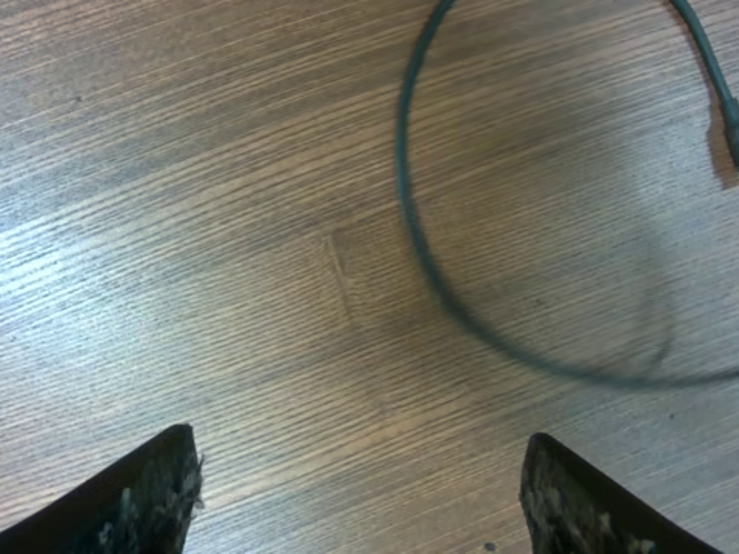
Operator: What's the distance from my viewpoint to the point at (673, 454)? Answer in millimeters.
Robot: Around 244 mm.
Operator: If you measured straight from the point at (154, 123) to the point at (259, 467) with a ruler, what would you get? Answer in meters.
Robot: Approximately 0.145 m.
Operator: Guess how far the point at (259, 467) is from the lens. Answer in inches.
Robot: Close to 8.3 in.
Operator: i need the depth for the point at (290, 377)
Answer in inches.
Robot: Depth: 8.2 in.
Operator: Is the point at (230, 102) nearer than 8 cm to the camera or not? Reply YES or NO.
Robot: NO.
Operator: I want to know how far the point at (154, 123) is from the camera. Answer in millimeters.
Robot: About 188 mm from the camera.
